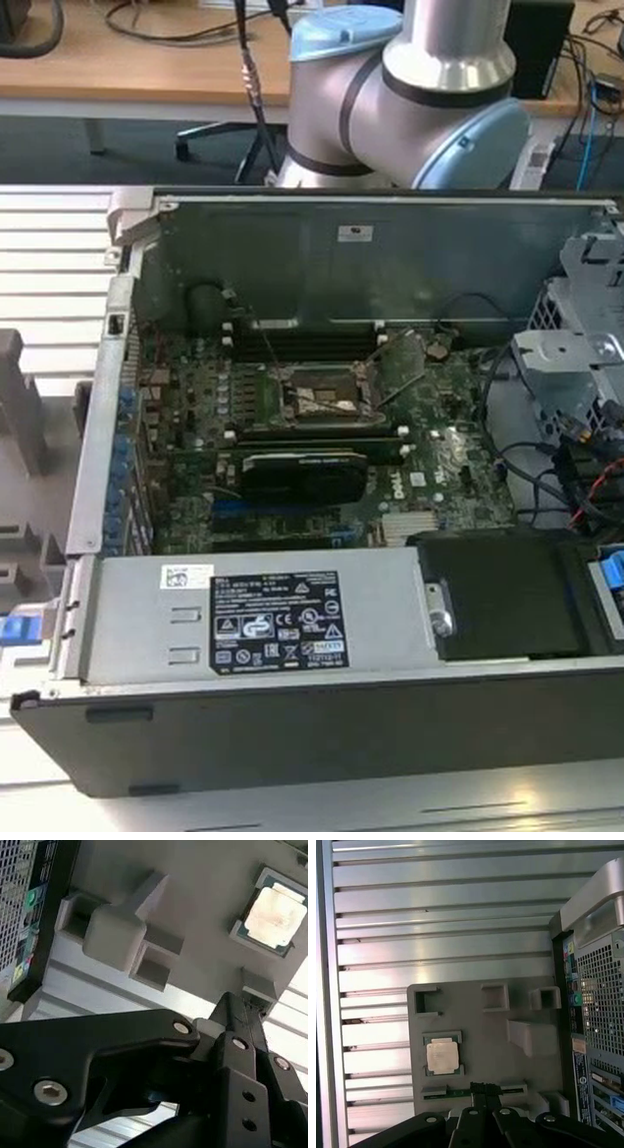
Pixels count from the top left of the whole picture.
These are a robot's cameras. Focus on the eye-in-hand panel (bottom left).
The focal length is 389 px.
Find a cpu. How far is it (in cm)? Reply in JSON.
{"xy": [274, 910], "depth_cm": 32.1}
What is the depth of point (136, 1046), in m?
0.097
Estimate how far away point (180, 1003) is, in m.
0.394
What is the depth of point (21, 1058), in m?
0.075
